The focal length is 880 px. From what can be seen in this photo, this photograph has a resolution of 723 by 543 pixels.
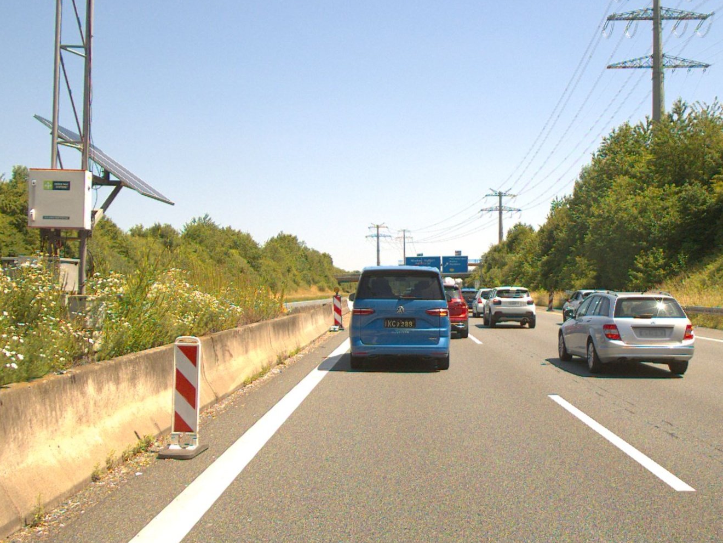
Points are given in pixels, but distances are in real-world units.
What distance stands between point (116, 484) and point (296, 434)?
2623 mm

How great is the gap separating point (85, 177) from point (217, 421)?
2.89 meters

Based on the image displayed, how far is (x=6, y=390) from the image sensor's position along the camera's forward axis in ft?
20.1

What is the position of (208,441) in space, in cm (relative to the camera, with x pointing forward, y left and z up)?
(844, 143, -153)

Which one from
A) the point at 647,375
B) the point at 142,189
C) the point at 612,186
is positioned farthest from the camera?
the point at 612,186

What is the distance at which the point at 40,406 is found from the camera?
6410 millimetres

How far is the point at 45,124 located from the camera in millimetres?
10407

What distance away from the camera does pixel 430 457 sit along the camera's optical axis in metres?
7.89

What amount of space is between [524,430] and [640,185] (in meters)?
58.0

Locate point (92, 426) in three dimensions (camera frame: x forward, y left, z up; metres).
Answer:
(7.39, 2.19, -1.21)

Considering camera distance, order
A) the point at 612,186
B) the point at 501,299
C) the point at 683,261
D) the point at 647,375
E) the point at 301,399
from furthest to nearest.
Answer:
the point at 612,186
the point at 683,261
the point at 501,299
the point at 647,375
the point at 301,399

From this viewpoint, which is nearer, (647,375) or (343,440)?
(343,440)

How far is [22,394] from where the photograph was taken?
20.2 feet

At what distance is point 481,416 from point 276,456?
331 cm

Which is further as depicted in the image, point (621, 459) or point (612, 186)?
point (612, 186)

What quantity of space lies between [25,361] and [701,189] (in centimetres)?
5716

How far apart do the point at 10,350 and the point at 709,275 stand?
153 feet

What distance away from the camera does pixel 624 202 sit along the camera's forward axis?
61666 millimetres

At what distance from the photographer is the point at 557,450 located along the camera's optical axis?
833 cm

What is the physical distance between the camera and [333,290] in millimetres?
32258

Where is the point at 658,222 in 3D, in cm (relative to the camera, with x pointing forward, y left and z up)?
(5819, -1995, 311)

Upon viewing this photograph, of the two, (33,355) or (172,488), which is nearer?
(33,355)

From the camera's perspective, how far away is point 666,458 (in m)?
7.81
